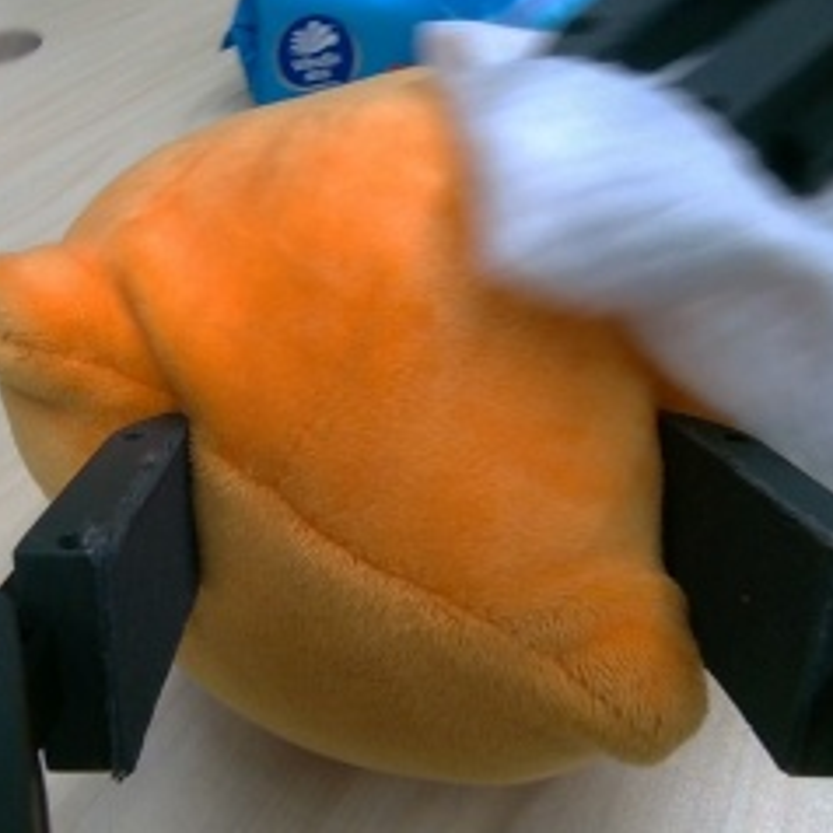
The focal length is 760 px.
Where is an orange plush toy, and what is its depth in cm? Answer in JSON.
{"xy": [435, 624], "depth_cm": 7.9}
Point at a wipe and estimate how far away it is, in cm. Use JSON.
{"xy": [817, 306], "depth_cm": 7.8}
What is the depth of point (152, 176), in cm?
9.8
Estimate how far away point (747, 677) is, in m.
0.07
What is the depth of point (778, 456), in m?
0.08
